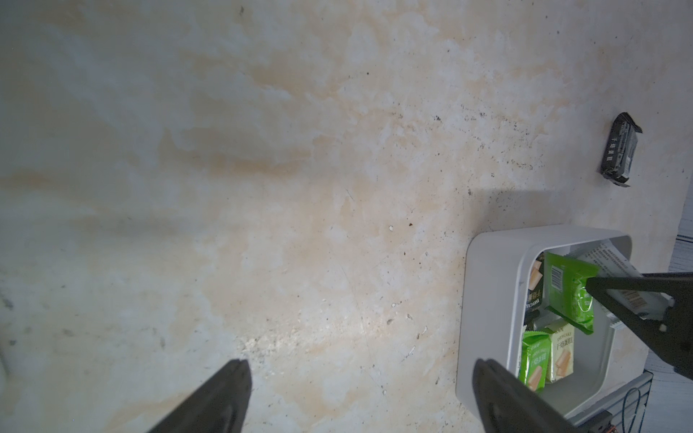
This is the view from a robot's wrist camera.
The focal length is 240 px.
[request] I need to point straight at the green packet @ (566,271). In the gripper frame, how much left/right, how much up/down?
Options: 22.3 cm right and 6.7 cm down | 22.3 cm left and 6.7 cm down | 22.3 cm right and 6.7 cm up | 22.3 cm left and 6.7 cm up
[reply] 22.3 cm right and 6.7 cm down
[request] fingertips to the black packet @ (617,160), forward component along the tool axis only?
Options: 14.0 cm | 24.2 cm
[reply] 24.2 cm
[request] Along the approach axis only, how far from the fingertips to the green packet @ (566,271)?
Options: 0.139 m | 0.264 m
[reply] 0.139 m
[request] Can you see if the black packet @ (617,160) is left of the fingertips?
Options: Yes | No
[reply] No
